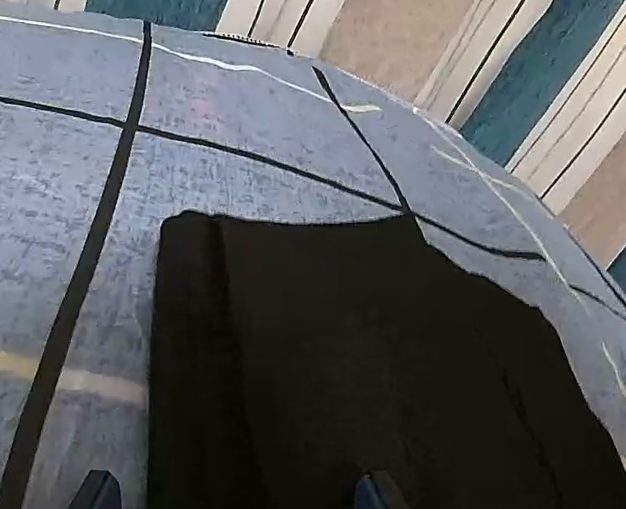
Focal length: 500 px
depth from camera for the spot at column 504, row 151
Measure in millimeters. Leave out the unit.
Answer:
667
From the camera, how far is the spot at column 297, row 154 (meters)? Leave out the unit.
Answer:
0.291
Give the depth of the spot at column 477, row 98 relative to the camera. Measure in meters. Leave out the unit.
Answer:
0.633
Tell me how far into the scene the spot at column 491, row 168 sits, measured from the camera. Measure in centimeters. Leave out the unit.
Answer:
54.1
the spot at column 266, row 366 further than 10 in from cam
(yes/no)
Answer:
no
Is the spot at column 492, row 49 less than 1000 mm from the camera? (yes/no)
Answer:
yes
